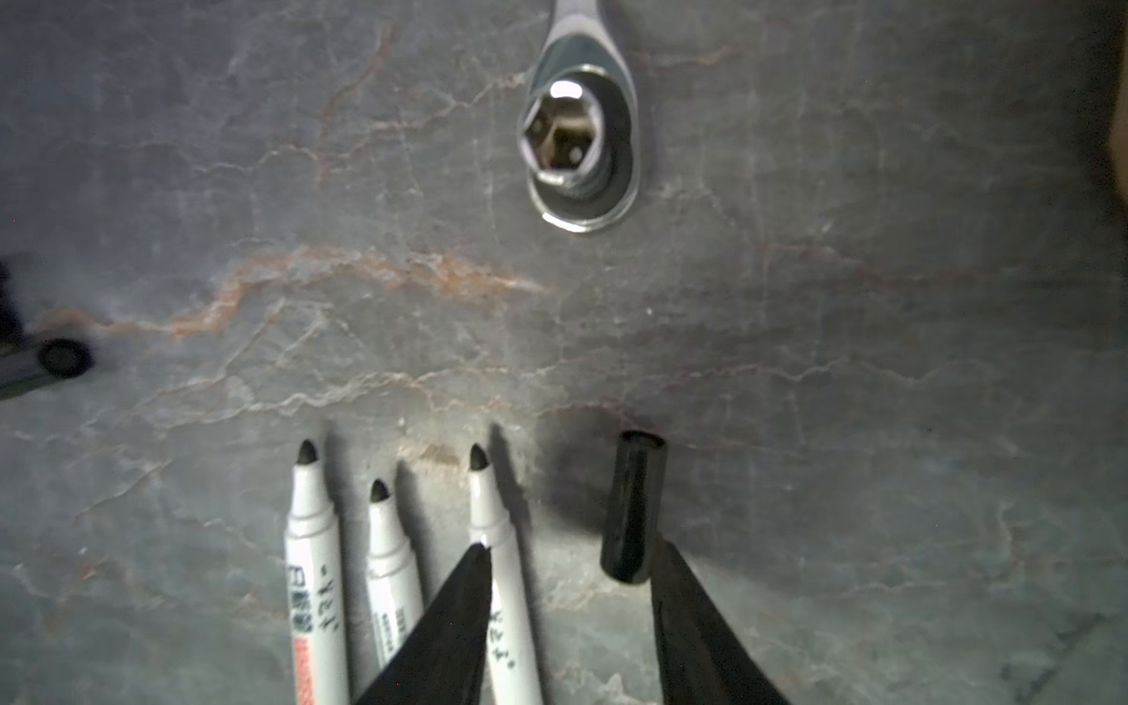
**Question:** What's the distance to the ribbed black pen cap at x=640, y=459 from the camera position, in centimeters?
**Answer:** 10.1 cm, roughly.

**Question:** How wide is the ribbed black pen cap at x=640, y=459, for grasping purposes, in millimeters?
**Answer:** I'd put it at 13 mm.

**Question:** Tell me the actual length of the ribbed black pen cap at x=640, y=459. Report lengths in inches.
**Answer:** 1.5 in, roughly.

